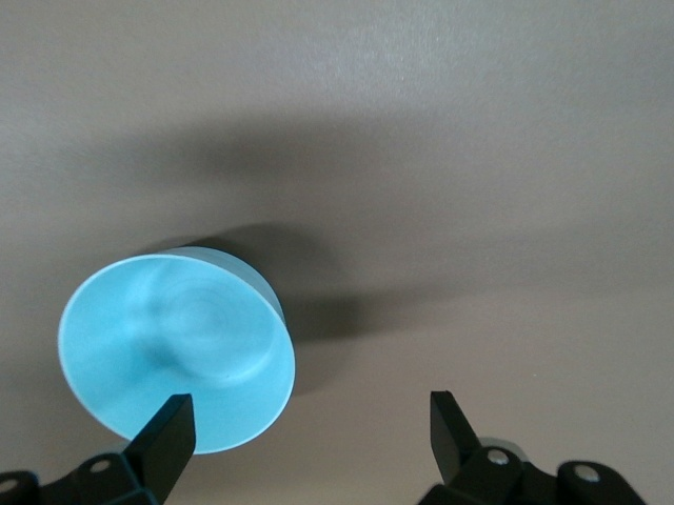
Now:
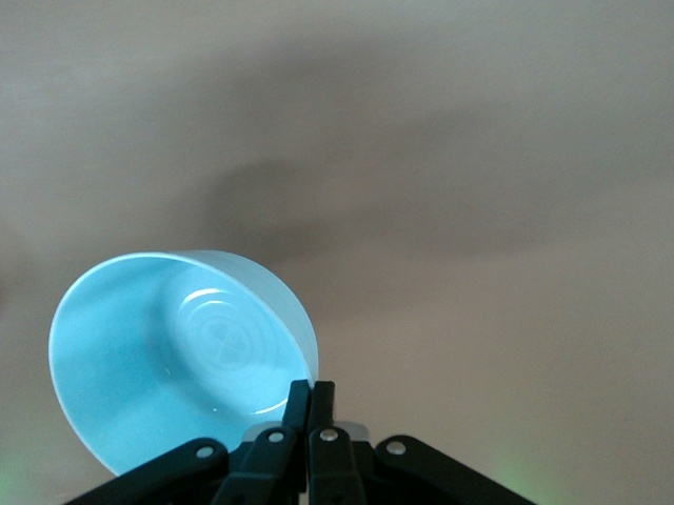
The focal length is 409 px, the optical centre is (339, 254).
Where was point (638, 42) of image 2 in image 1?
[374, 214]
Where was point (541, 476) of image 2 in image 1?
out of view
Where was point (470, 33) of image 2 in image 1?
[196, 185]
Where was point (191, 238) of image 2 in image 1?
out of view
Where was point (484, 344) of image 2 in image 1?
out of view
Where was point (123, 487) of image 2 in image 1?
on the gripper
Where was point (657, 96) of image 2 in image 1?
[404, 268]
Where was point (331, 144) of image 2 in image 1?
[51, 286]
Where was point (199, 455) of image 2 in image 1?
on the gripper
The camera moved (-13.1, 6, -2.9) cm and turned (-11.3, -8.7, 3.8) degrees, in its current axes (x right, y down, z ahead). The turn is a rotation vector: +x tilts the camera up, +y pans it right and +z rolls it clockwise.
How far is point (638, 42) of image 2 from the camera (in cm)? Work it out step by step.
Same point in image 1: (374, 214)
Lens distortion: small
Corrected for the turn = (374, 214) rotated by (11.3, 8.7, -3.8) degrees = (435, 123)
Shift in x = 435 - 638 = -203 px
Pixels from centre = 435 - 339 = 96 px
Depth = (focal length * move right - pixels from centre * move ahead) / shift = (409 * (-13.1) - 96 * (-2.9)) / (-203) = (-5357.9 - (-278.4)) / (-203) = -5079.5 / (-203) = 25.0 cm
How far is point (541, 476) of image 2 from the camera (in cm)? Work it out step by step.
Same point in image 1: out of view, so can't triangulate
Depth: about 47.3 cm
